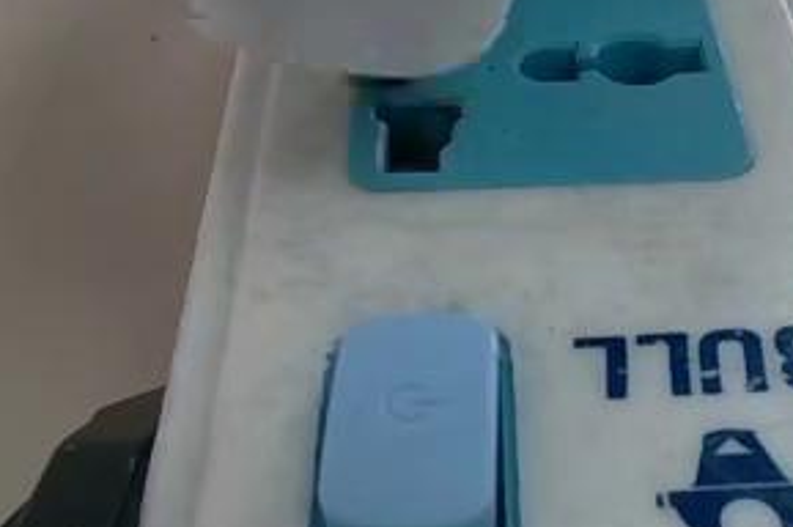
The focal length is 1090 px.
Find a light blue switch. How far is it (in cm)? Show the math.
Location: (410, 437)
Edge pixels: (322, 441), (498, 441)
Apparent size = 498 - 322 = 176 px
Physical size ≈ 1.1 cm
Depth = focal length * physical size / apparent size = 1090 * 1.1 / 176 = 6.8 cm
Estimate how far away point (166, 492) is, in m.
0.070
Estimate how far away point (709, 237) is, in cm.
8.1
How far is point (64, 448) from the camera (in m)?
0.080
